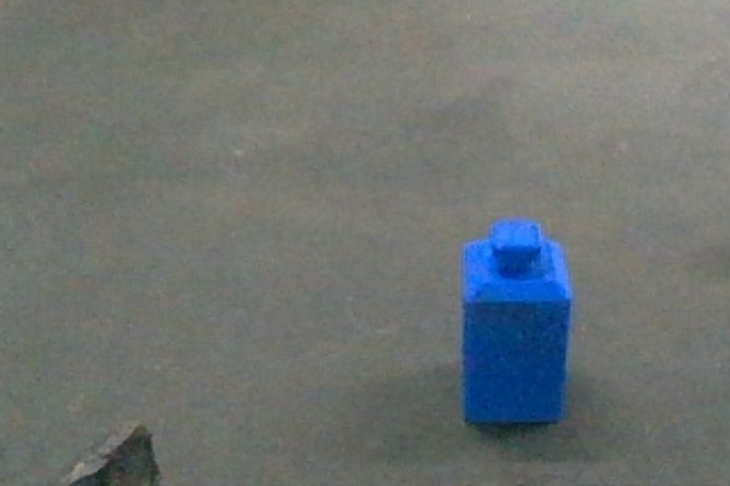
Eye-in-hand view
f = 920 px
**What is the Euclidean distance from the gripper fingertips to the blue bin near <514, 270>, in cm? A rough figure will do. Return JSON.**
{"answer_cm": 30}

